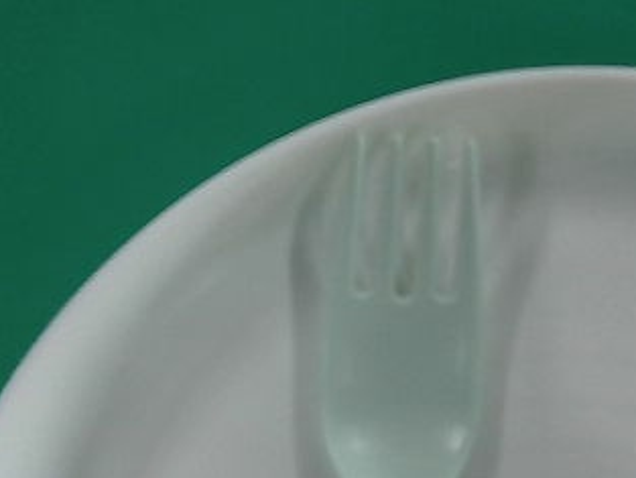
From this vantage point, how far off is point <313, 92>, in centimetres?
Approximately 15.2 centimetres.
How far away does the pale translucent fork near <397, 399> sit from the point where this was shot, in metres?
Approximately 0.146 metres.
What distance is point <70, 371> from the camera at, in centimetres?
Approximately 13.9 centimetres.
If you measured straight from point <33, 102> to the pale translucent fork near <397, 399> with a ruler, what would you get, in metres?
Approximately 0.074 metres.
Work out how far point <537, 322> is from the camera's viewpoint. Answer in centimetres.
Approximately 14.6 centimetres.
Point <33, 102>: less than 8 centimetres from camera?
No.
